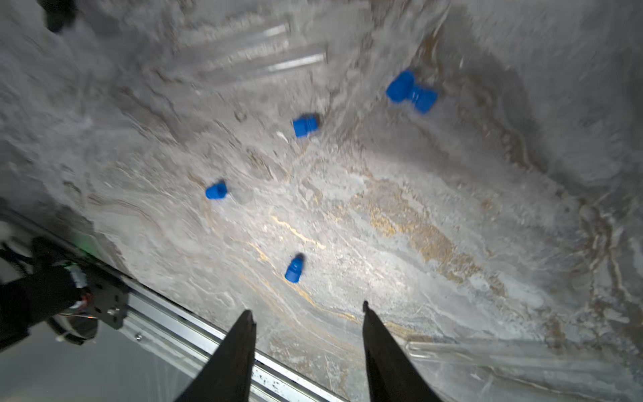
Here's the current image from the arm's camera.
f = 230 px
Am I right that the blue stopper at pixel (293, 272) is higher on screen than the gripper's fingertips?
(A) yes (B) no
A
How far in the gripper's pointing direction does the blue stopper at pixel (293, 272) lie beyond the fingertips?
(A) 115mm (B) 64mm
A
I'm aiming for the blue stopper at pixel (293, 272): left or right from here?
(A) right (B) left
B
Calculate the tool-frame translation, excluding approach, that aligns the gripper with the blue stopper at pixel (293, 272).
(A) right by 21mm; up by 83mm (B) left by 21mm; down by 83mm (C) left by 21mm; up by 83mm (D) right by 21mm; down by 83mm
B
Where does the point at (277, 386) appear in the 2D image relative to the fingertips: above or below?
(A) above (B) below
B
